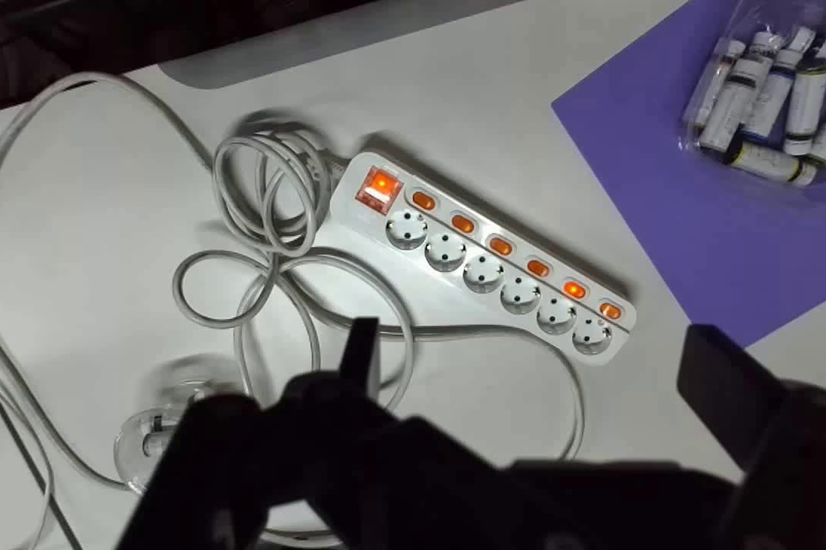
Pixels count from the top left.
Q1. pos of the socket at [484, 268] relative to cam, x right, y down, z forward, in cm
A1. (5.5, -0.9, 54.7)

